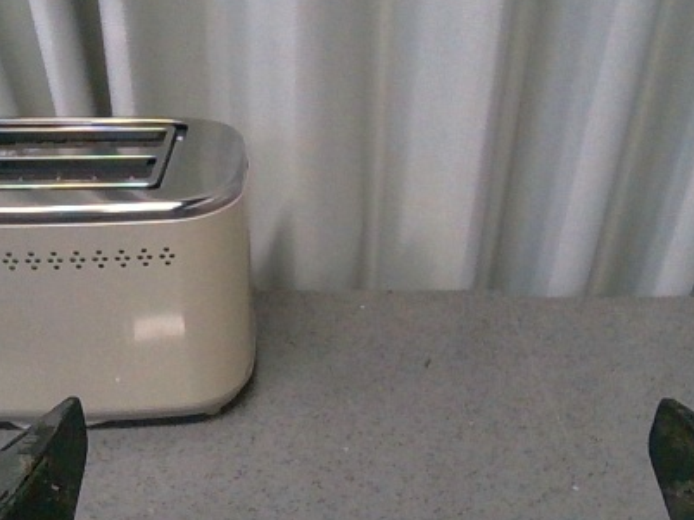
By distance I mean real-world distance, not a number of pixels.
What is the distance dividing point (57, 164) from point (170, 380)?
16.3cm

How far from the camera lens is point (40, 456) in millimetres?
80

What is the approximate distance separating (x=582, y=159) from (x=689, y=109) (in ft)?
0.333

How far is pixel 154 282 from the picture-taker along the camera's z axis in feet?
1.381

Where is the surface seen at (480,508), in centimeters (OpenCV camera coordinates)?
(8.5, 15.8, 44.3)

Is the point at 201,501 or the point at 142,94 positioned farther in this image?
the point at 142,94

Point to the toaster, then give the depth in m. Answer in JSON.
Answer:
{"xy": [57, 273], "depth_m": 0.407}

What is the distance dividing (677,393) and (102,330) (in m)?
0.434

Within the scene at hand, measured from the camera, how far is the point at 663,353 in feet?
1.952

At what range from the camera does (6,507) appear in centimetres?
7.3

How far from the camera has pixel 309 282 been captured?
678mm

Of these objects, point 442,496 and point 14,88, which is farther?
point 14,88

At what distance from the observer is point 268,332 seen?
1.961 ft

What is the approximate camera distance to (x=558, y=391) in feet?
1.790

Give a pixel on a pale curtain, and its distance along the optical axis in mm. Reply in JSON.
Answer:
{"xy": [522, 47], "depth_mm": 591}

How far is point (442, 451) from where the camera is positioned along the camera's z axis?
0.484 metres

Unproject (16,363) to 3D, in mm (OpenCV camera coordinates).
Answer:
(-221, 69, 443)

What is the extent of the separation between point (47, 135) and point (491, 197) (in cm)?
38.8

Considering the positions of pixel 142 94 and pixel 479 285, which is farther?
pixel 479 285
